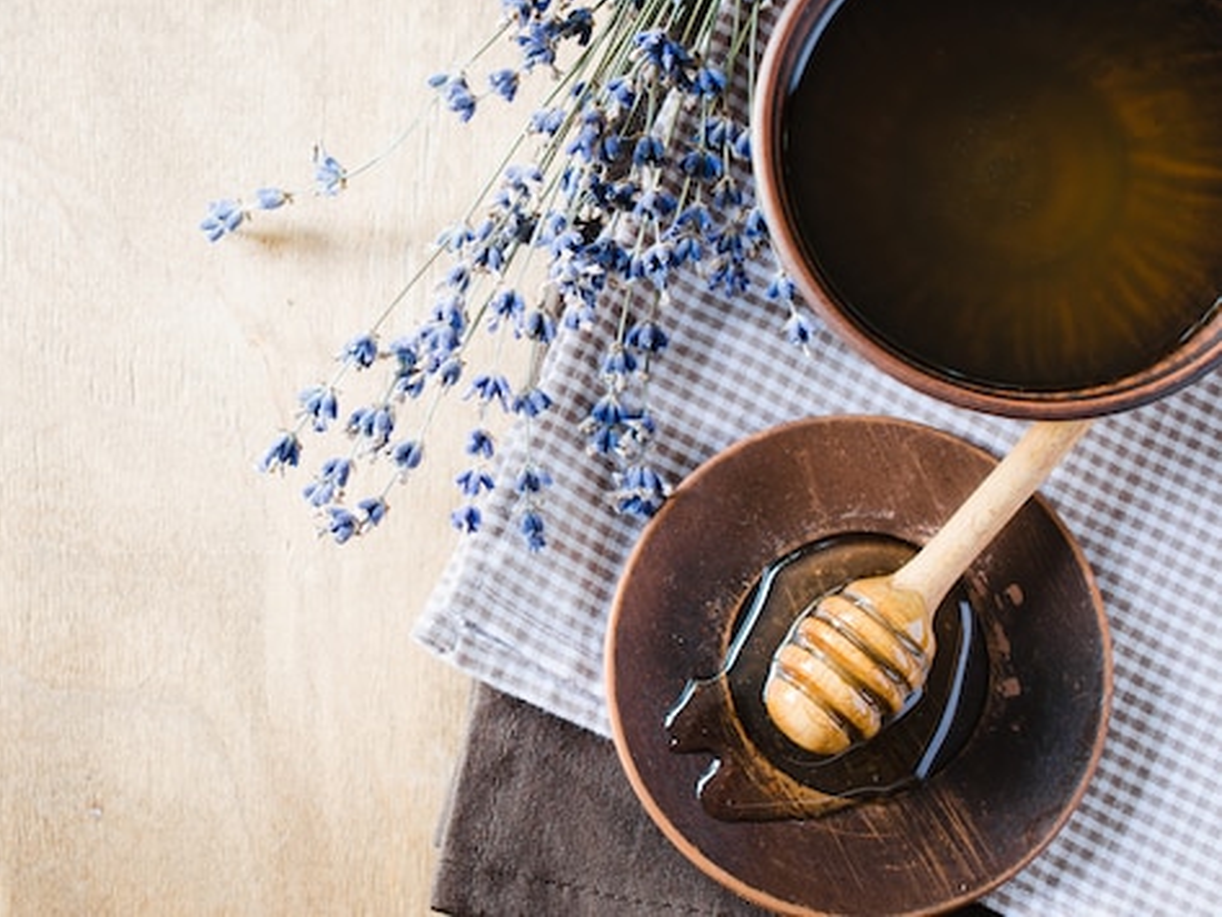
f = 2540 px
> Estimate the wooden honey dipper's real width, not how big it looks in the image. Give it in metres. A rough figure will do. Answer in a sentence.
The width across the wooden honey dipper works out to 0.03m.
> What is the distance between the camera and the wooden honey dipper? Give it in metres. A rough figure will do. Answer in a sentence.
The distance between the lens and the wooden honey dipper is 0.63m.
